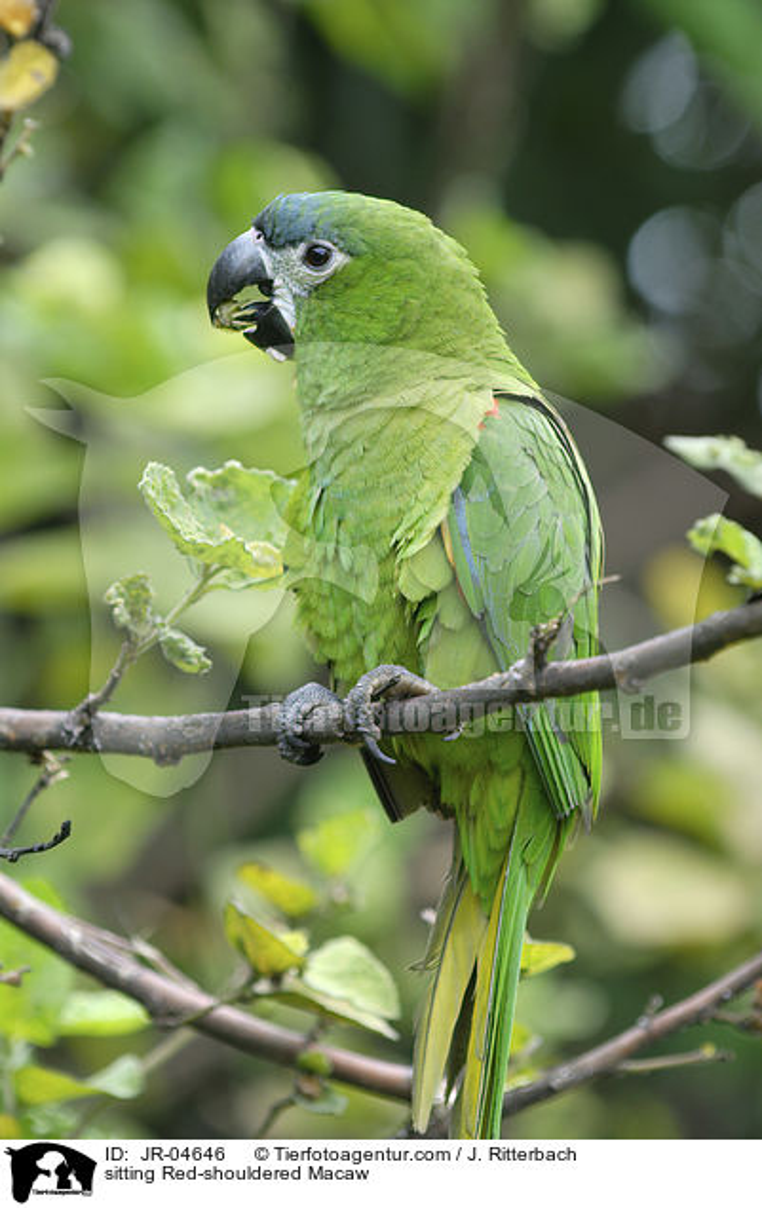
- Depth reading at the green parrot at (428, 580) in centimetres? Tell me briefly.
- 58.7 cm from the camera.
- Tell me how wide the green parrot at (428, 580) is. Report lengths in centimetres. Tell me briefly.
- Maybe 9.6 cm.
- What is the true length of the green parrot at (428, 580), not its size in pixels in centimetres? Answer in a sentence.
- I'd put the green parrot at (428, 580) at 30.0 cm.
